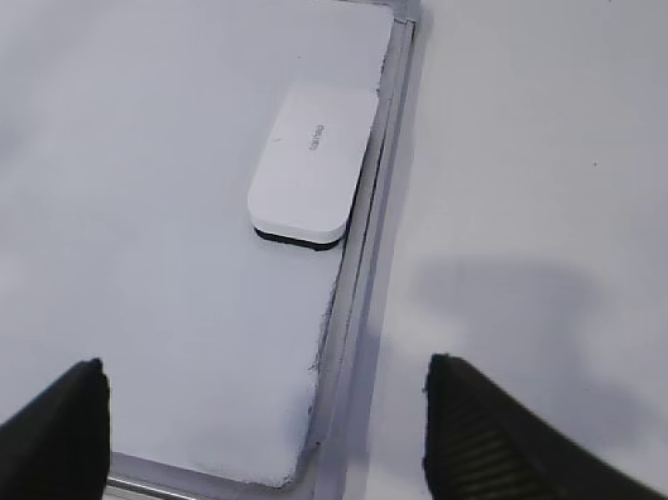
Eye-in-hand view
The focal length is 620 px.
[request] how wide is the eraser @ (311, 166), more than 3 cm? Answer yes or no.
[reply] Yes
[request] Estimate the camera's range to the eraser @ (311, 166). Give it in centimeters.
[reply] 38.0 cm
